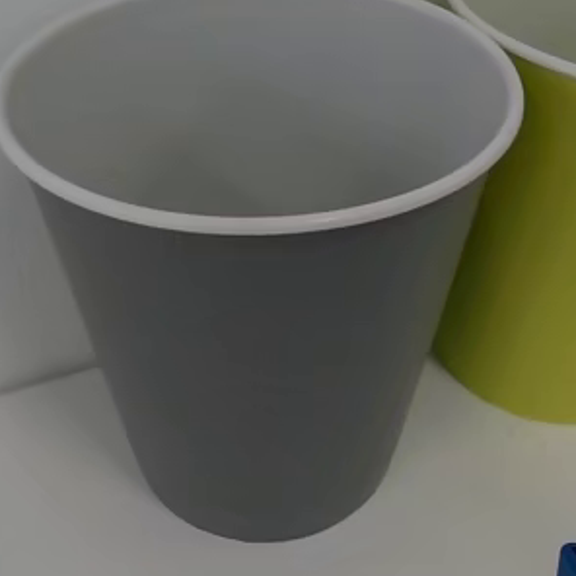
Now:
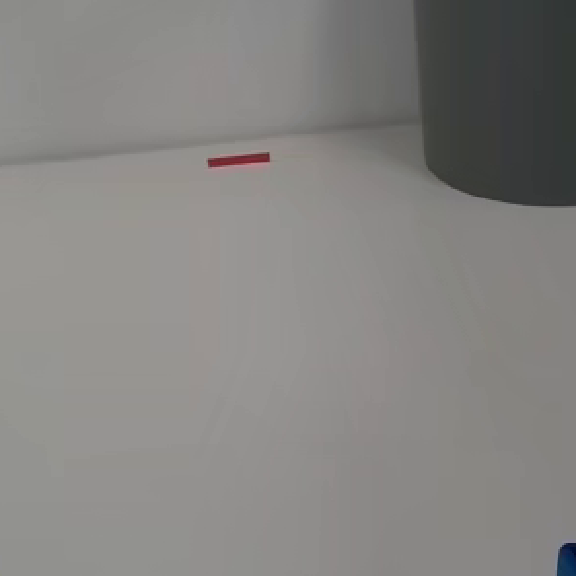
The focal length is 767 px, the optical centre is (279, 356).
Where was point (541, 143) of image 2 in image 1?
[262, 503]
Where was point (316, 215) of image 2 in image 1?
out of view
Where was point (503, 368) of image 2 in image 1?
out of view
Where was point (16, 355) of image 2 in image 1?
out of view
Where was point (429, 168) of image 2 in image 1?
[141, 469]
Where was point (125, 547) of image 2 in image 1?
out of view
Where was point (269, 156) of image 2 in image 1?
out of view
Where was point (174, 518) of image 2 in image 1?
out of view
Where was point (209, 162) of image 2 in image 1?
out of view
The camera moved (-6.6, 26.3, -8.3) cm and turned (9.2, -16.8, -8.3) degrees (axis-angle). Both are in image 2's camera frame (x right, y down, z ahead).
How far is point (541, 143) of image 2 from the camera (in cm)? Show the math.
Match in image 1: (262, 503)
Lens distortion: small
Without the rotation = (262, 503) rotated by (-9.2, 16.8, 8.3) degrees = (464, 657)
Shift in y = 657 - 143 = 514 px
Pixels from centre = 657 - 356 = 301 px
Depth = (focal length * move down - pixels from centre * move ahead) / shift = (767 * 26.3 - 301 * (-8.3)) / 514 = (20172.1 - (-2498.3)) / 514 = 22670.4 / 514 = 44.1 cm
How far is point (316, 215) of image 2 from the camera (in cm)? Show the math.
Match in image 1: out of view, so can't triangulate
Estimated depth: about 47.9 cm
